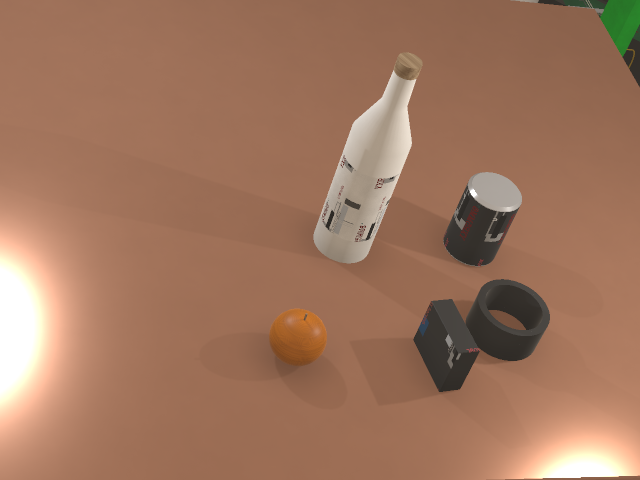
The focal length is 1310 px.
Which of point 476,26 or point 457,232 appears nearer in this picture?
point 457,232

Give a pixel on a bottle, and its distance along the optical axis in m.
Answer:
[368,169], 1.585 m

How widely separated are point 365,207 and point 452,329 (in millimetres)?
192

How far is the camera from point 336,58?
201.2 centimetres

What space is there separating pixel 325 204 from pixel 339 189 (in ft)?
0.158

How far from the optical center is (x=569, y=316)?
5.681 feet

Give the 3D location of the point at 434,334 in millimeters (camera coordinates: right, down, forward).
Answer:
(137, 113, 1575)

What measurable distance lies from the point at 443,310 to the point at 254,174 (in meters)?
0.355

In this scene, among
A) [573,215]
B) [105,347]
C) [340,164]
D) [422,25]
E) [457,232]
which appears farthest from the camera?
[422,25]

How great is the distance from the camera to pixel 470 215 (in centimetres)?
170.0

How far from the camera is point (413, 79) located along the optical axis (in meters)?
1.522

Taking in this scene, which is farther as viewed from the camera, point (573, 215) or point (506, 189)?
point (573, 215)

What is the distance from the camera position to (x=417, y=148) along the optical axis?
1.904 metres

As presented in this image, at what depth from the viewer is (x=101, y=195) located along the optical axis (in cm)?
166.6

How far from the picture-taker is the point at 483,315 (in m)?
1.622

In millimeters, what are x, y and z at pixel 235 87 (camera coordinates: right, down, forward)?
(-122, -220, 1896)

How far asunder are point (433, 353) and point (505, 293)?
15.9 cm

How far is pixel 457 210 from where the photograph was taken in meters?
1.727
